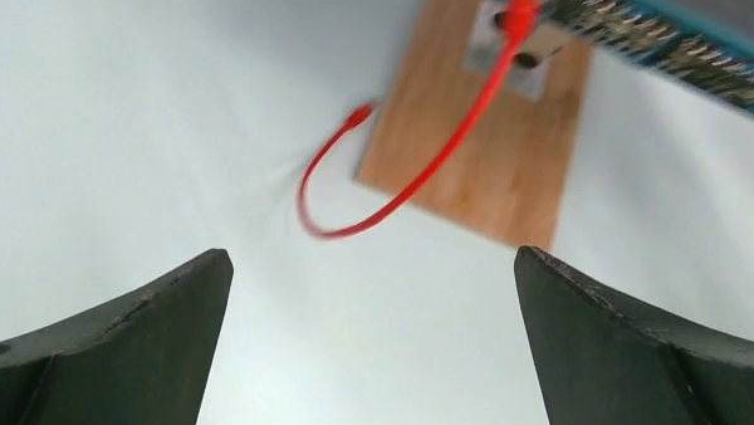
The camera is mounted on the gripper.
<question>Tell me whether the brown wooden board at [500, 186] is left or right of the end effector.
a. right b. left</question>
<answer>a. right</answer>
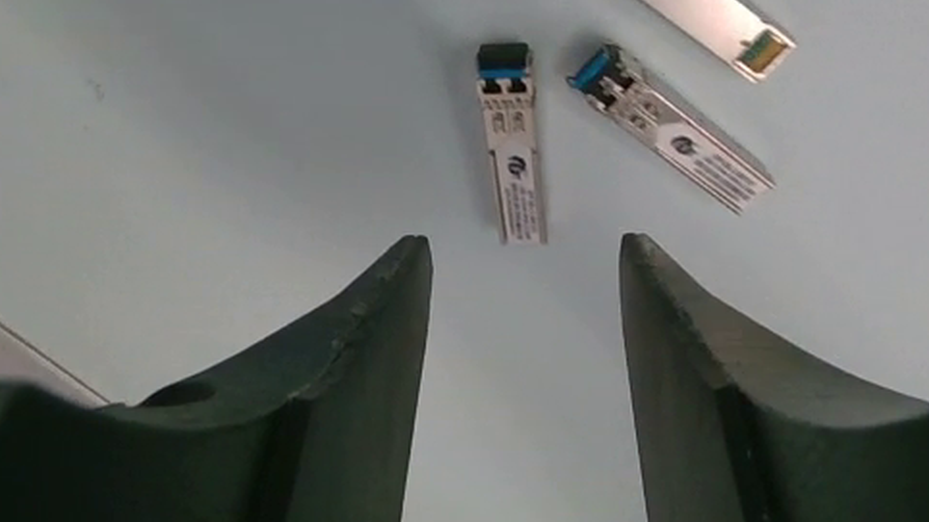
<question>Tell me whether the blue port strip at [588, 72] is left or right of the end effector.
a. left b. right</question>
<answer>b. right</answer>
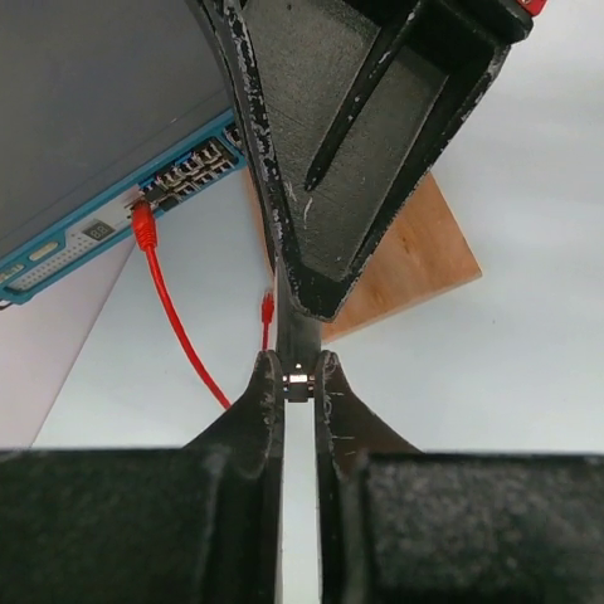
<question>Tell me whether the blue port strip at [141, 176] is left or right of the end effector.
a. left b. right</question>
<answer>a. left</answer>
